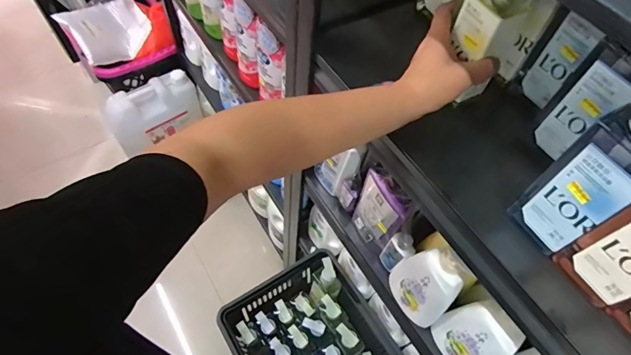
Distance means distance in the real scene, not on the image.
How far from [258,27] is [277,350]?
2.410 feet

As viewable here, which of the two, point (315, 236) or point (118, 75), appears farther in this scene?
point (118, 75)

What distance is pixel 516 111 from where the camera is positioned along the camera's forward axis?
0.556 metres

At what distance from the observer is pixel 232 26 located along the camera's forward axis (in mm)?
960

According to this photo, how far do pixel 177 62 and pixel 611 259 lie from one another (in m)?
1.617

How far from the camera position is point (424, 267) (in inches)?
24.63

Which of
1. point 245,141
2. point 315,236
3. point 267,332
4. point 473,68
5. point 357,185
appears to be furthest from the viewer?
point 315,236

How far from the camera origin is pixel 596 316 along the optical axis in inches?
16.84

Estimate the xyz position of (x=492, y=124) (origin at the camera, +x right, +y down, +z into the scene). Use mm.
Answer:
(256, -76, 568)

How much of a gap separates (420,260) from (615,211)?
32.1 cm

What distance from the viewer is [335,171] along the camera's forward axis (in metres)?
0.787

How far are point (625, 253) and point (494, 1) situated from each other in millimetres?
285

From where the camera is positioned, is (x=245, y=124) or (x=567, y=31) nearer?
(x=245, y=124)

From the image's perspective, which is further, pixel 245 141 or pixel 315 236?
pixel 315 236

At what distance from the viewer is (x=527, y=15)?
0.495m

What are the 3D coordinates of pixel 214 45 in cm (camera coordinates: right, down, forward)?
(-30.2, -39.5, 117.5)

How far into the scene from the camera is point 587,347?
17.48 inches

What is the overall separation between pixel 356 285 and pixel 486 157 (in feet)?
1.781

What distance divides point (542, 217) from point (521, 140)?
178mm

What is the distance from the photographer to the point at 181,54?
1.571 metres

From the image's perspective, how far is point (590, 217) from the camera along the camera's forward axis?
37.3 centimetres

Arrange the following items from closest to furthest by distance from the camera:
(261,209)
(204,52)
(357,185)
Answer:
(357,185) < (204,52) < (261,209)

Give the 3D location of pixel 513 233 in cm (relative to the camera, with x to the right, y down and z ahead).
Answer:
(24.1, 6.8, 47.7)
